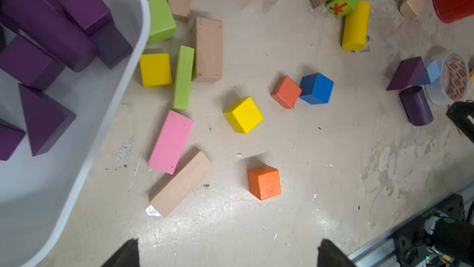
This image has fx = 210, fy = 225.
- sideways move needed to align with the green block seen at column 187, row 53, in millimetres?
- left 42 millimetres
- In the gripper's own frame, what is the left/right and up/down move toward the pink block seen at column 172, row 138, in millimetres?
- left 60 millimetres / down 26 millimetres
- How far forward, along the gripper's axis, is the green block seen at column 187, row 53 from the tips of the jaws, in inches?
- approximately 6.4 inches
